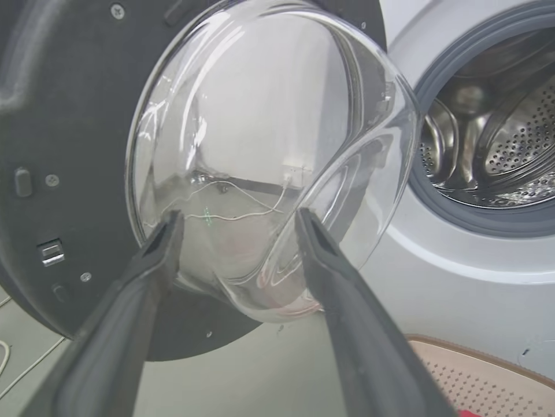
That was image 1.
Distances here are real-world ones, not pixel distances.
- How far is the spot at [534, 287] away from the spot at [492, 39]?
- 16.1 inches
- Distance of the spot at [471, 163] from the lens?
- 32.5 inches
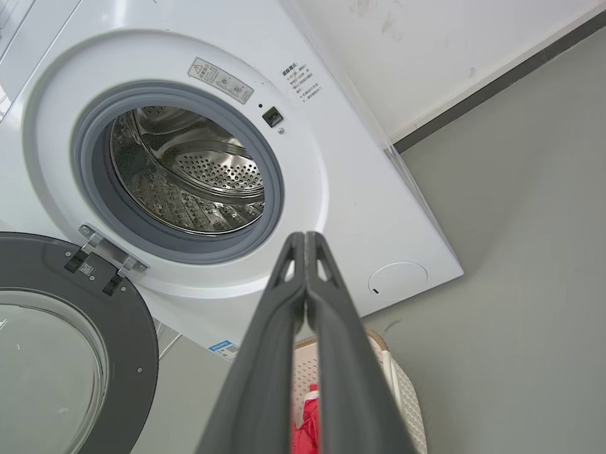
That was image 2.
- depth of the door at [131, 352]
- 22.3 inches
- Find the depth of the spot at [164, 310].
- 27.1 inches
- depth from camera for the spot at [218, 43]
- 14.3 inches
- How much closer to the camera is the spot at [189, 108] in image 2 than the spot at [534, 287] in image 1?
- 3.5 inches
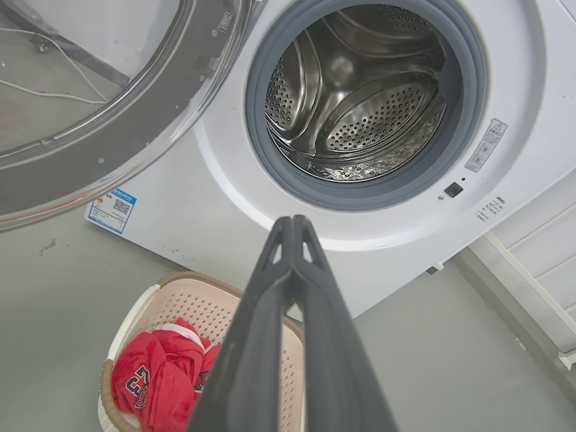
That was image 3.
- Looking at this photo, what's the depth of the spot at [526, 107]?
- 15.2 inches
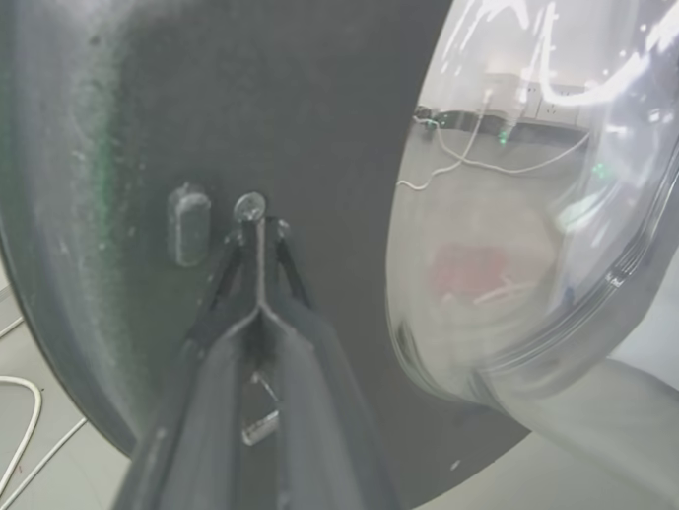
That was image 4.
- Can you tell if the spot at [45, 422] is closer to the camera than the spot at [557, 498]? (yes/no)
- No
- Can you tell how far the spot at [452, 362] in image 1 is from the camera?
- 20.8 inches
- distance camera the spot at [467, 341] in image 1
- 24.3 inches
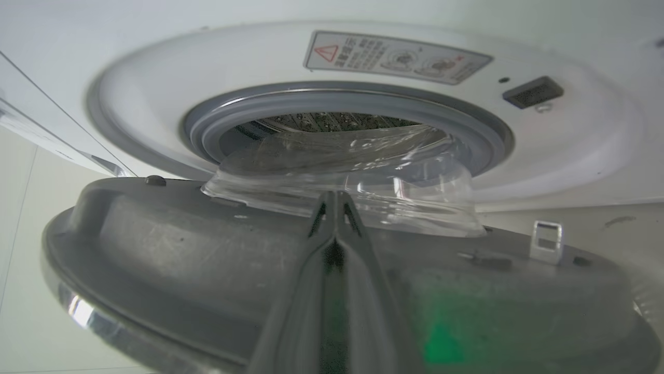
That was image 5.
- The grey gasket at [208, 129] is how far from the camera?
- 8.4 inches
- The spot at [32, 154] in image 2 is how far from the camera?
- 18.6 inches
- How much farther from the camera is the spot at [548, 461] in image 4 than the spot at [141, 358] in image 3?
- 7.2 inches
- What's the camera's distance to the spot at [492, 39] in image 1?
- 15.6 inches
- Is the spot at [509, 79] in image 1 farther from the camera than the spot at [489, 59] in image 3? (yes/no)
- Yes
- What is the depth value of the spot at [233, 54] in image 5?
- 5.0 inches
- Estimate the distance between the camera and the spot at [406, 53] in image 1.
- 17.0 inches
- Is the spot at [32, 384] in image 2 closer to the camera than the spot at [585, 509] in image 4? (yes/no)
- Yes
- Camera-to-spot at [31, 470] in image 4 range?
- 26.3 inches
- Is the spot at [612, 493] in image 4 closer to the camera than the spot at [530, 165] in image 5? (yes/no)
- No
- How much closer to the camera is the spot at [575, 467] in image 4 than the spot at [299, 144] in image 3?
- 9.7 inches
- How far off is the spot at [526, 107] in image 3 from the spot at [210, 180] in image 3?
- 19.0 inches
